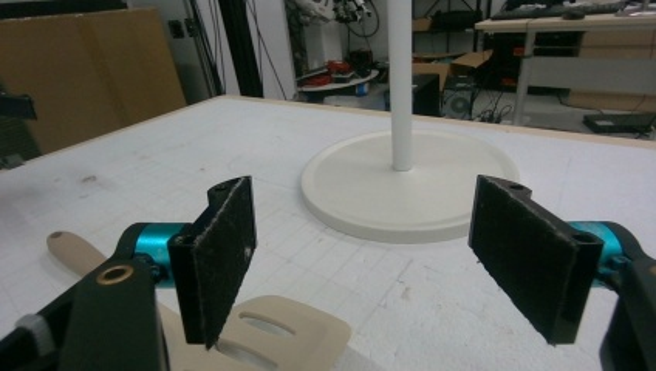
- depth at the spot at column 56, row 200: 0.40m
- est. distance the spot at column 56, row 200 to the spot at column 311, row 53: 3.12m
- distance camera to the spot at column 276, row 190: 0.35m
- the spot at column 497, row 93 camera depth: 2.60m
